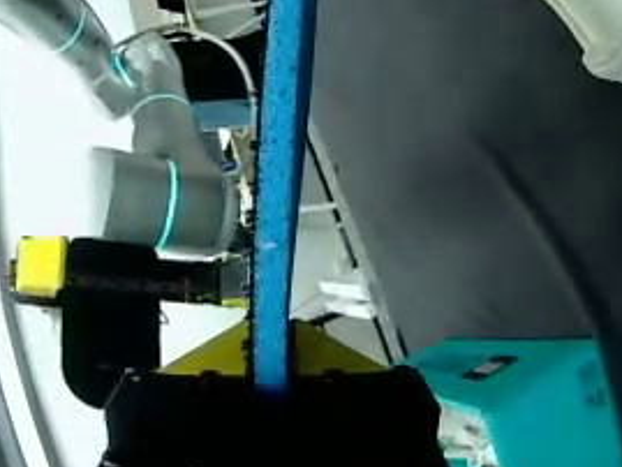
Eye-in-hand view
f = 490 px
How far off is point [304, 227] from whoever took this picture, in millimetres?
Approximately 3279 millimetres.
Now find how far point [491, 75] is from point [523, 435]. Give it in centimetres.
~34.5 centimetres
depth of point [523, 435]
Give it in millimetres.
Roughly 382 millimetres.
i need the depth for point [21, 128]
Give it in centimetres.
Maybe 309.7 centimetres.
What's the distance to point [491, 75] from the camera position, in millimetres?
448 millimetres from the camera.
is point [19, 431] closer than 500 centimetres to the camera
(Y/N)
Y
